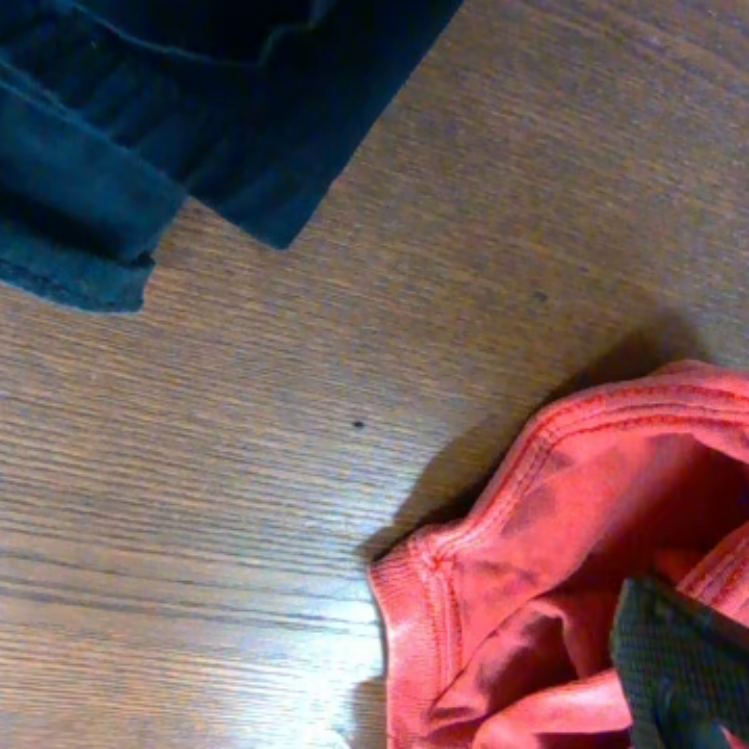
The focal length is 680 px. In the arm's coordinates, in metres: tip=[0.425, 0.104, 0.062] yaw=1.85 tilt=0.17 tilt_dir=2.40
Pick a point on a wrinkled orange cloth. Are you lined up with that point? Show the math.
Wrinkled orange cloth: at (670, 477)
Spot straight below the gripper: (245, 411)
Gap right in the image: about 0.109 m
Gap up in the image: about -0.021 m
Image right, in the arm's axes = (cos(yaw), sin(yaw)) = (cos(1.85), sin(1.85)) = (-0.276, 0.961)
Image up, in the arm's axes = (-sin(yaw), cos(yaw)) = (-0.961, -0.276)
Move = gap right * image right + gap up * image up = 0.109 * (-0.276, 0.961) + (-0.021) * (-0.961, -0.276) = (-0.010, 0.111) m
Target = tip + move = (0.425, 0.104) + (-0.010, 0.111) = (0.415, 0.215) m
Length of the move = sqrt((-0.010)^2 + 0.111^2) = 0.111 m
Lined up (within 0.02 m)? 0.111 >= 0.02, so no
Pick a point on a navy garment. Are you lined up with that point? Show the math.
Navy garment: at (5, 132)
Spot straight below the gripper: (245, 411)
Gap right in the image: about -0.038 m
Gap up in the image: about 0.063 m
Image right, in the arm's axes = (cos(yaw), sin(yaw)) = (cos(1.85), sin(1.85)) = (-0.276, 0.961)
Image up, in the arm's axes = (-sin(yaw), cos(yaw)) = (-0.961, -0.276)
Move = gap right * image right + gap up * image up = -0.038 * (-0.276, 0.961) + 0.063 * (-0.961, -0.276) = (-0.050, -0.054) m
Target = tip + move = (0.425, 0.104) + (-0.050, -0.054) = (0.375, 0.050) m
Length of the move = sqrt((-0.050)^2 + (-0.054)^2) = 0.074 m
Lined up (within 0.02 m)? 0.074 >= 0.02, so no
